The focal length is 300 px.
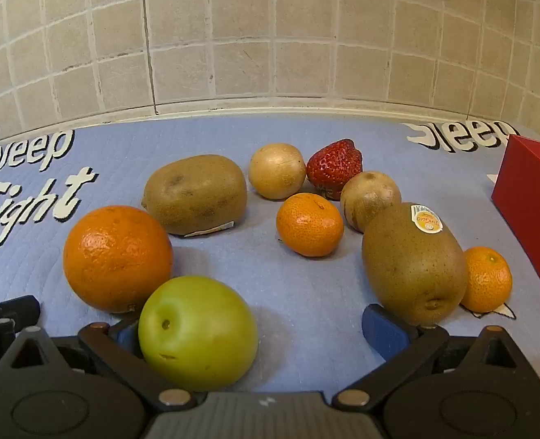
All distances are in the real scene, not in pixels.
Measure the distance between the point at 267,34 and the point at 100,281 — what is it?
0.316 metres

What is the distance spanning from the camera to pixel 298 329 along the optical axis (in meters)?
0.137

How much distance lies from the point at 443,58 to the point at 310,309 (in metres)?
0.381

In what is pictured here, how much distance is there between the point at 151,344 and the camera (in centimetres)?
9.6

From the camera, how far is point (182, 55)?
314mm

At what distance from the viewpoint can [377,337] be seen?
11.7cm

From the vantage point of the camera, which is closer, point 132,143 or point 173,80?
point 132,143

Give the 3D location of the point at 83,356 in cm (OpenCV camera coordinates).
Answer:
(-5.3, 3.9, 6.9)

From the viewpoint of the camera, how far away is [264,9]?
0.288m

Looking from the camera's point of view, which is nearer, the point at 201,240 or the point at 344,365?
the point at 344,365

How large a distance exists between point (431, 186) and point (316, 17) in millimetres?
229

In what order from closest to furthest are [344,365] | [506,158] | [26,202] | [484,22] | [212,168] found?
[344,365] < [212,168] < [506,158] < [26,202] < [484,22]

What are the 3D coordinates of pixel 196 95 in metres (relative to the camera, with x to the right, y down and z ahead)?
(-0.088, -0.152, 0.345)

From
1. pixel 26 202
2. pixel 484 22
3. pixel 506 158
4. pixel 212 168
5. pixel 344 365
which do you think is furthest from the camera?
pixel 484 22

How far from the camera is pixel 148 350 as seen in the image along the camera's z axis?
0.097 m

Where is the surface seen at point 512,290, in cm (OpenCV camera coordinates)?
(15.7, 4.4, 14.7)

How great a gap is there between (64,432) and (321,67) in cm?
38.5

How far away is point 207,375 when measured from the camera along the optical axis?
0.318ft

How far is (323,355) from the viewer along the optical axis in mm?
124

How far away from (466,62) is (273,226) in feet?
1.230

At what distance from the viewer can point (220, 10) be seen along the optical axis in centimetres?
28.5

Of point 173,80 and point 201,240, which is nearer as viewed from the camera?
point 201,240

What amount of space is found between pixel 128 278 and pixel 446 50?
0.437m
